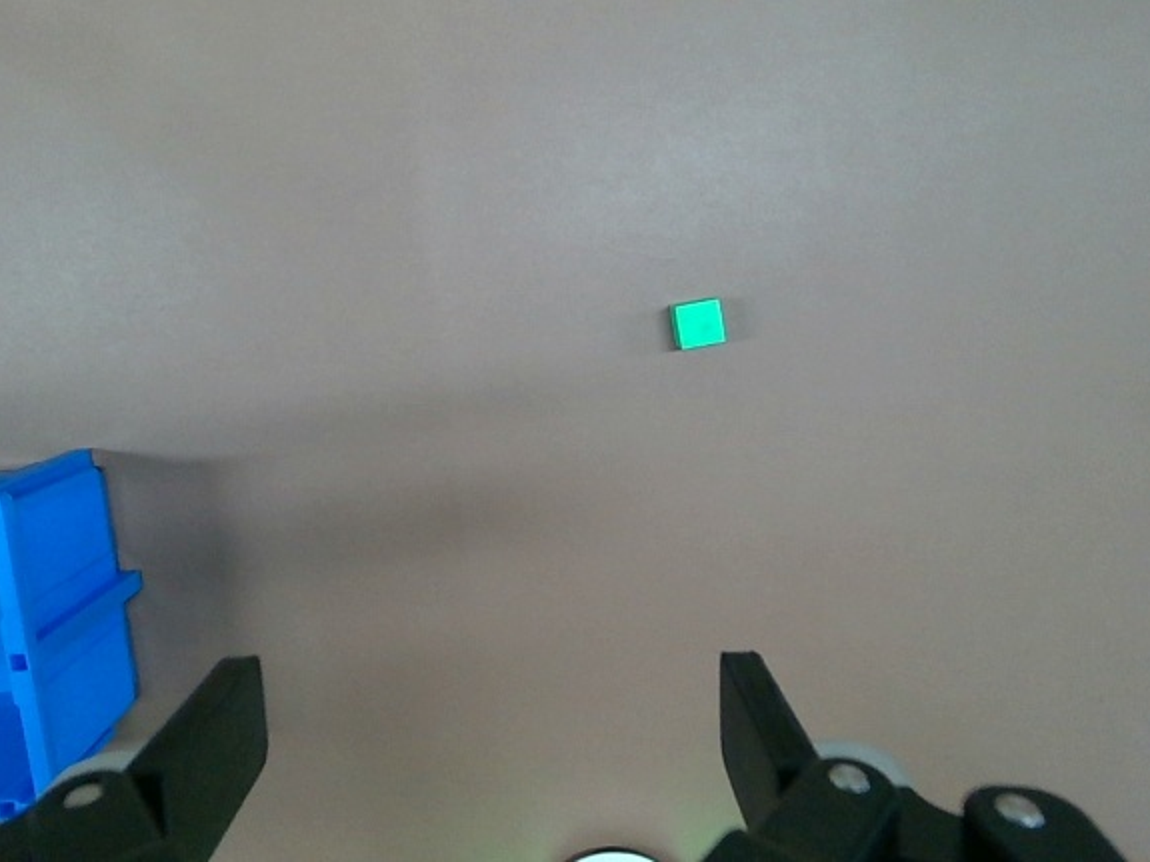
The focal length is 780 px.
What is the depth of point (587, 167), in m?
0.633
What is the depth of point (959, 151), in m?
0.620
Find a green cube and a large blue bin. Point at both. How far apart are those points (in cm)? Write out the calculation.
Green cube: at (699, 327), depth ≈ 61.6 cm
Large blue bin: at (73, 503), depth ≈ 63.5 cm
Difference across the image ≈ 53.3 cm
Depth difference = 63.5 − 61.6 = 1.9 cm
Distance = √(difference across the image² + depth difference²) = √(53.3² + 1.9²) = 53.3 cm
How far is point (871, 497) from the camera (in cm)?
66.6
